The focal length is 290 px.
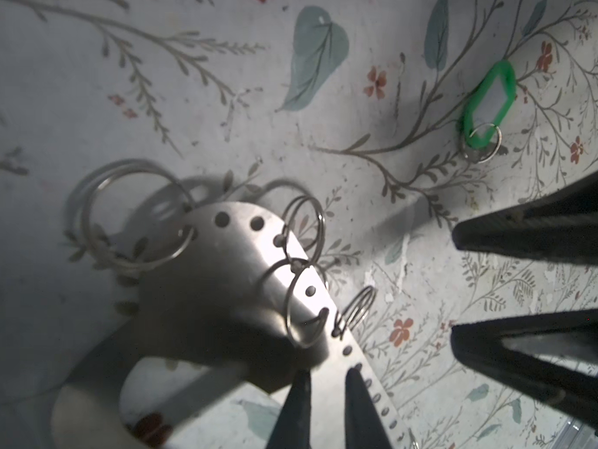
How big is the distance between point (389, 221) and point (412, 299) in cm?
4.0

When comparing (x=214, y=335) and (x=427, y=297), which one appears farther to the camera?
(x=427, y=297)

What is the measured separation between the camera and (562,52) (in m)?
0.158

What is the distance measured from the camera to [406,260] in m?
0.129

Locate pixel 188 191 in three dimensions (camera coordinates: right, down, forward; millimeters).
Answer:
(-30, -9, 86)

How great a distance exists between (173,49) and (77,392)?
86mm

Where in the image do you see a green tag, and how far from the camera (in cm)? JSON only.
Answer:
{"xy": [490, 101], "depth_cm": 13.2}

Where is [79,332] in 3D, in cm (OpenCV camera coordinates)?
(-5.5, 2.6, 8.1)

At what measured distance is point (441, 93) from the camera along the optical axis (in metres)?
0.121

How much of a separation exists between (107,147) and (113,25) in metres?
0.026

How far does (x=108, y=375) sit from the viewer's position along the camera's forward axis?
0.278ft

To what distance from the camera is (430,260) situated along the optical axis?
0.447 feet

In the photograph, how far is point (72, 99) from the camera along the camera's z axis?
0.235 ft

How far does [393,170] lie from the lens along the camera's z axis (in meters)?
0.116

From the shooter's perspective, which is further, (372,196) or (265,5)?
(372,196)

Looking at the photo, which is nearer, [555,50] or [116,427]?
[116,427]

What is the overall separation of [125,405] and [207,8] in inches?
4.11

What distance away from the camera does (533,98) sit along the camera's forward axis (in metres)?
0.152

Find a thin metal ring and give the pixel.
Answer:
(482,144)
